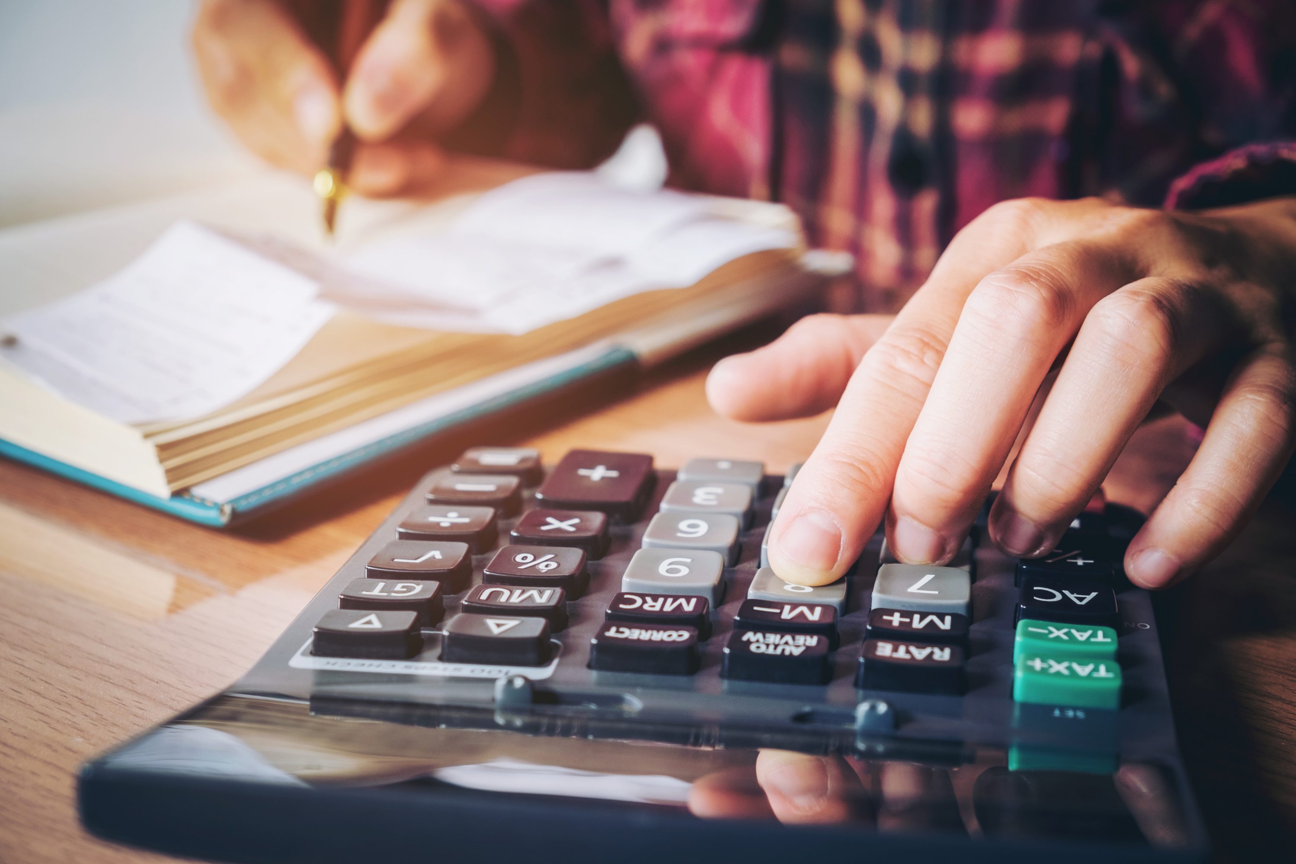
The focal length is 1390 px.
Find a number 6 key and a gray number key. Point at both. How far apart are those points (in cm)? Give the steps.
Number 6 key: at (695, 532), depth ≈ 19.5 cm
Gray number key: at (675, 573), depth ≈ 18.3 cm
Gap in the image plane ≈ 0.5 cm
Depth gap = 19.5 − 18.3 = 1.2 cm
Total distance = √(gap in the image plane² + depth gap²) = √(0.5² + 1.2²) = 1.3 cm
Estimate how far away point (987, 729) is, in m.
0.156
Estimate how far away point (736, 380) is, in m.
0.232
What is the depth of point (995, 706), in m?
0.159
